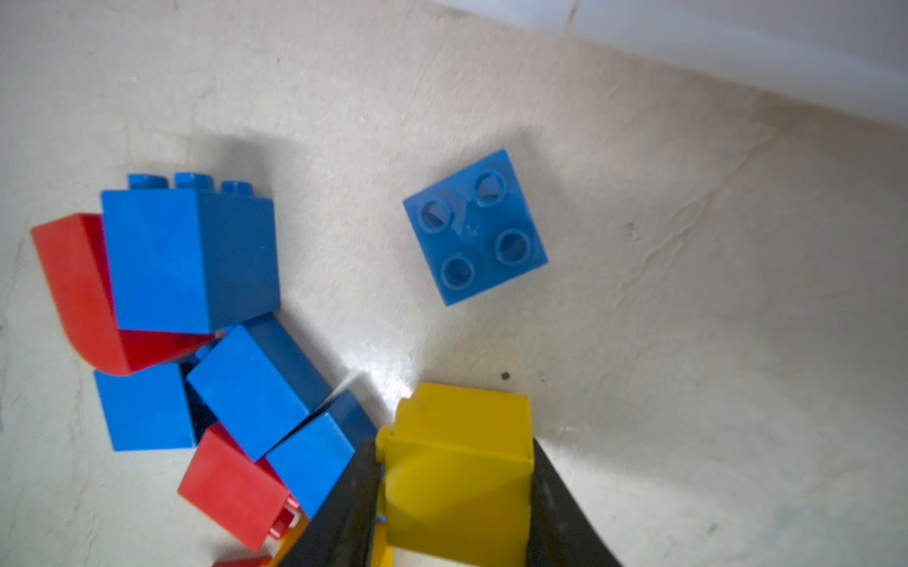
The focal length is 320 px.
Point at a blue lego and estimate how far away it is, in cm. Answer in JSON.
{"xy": [471, 221], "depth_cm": 9.2}
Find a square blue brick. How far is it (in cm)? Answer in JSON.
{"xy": [143, 400], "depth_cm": 12.5}
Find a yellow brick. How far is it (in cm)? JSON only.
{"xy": [455, 447], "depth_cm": 8.3}
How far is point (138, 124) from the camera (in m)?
0.125
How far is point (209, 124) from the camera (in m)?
0.121
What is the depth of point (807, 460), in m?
0.105
